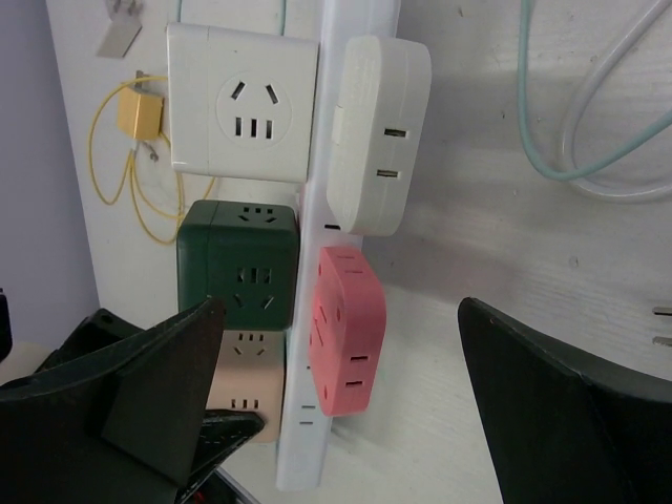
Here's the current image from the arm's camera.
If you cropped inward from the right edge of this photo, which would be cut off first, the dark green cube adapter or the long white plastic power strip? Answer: the long white plastic power strip
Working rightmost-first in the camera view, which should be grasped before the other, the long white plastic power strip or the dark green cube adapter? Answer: the long white plastic power strip
